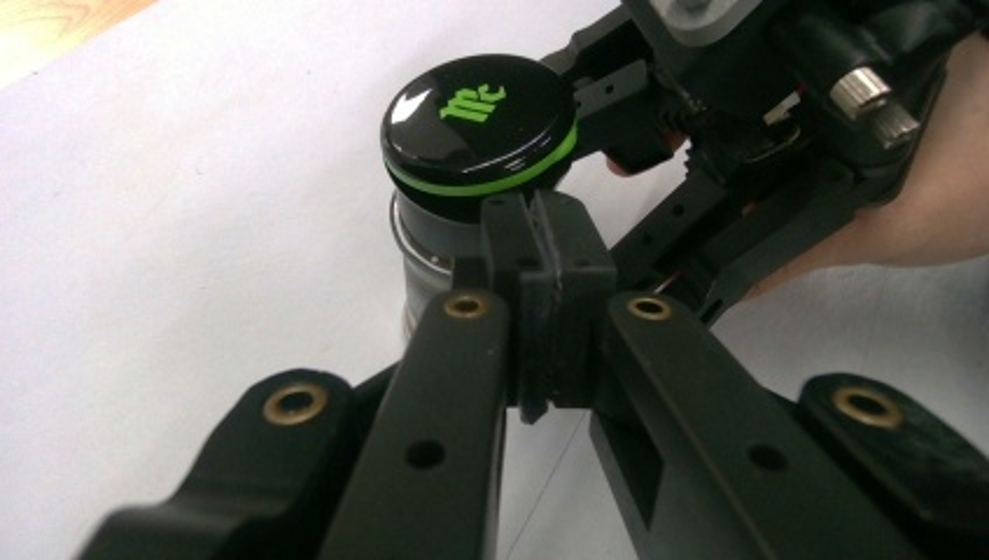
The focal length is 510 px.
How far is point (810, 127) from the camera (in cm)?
10.3
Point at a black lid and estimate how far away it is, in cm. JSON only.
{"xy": [479, 129], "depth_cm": 10.1}
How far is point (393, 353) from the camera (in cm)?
19.3
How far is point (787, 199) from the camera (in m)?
0.107
